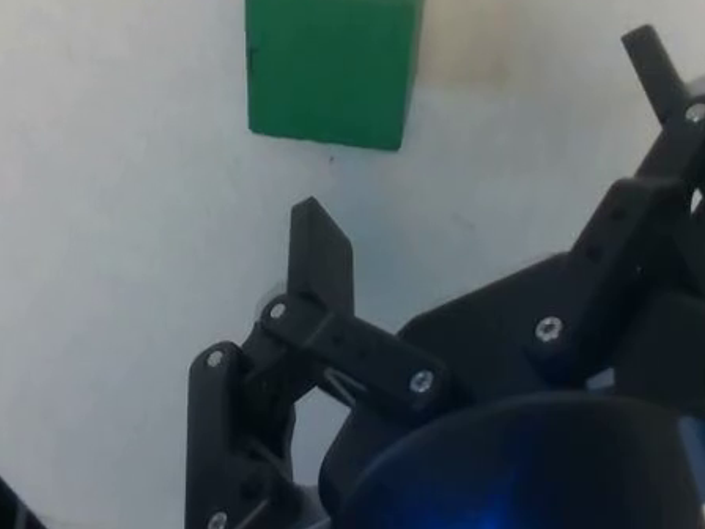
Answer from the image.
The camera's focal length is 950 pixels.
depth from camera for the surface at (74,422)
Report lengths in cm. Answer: 48.7 cm
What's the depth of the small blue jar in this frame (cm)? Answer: no small blue jar in this image
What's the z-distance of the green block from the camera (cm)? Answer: 27.6 cm
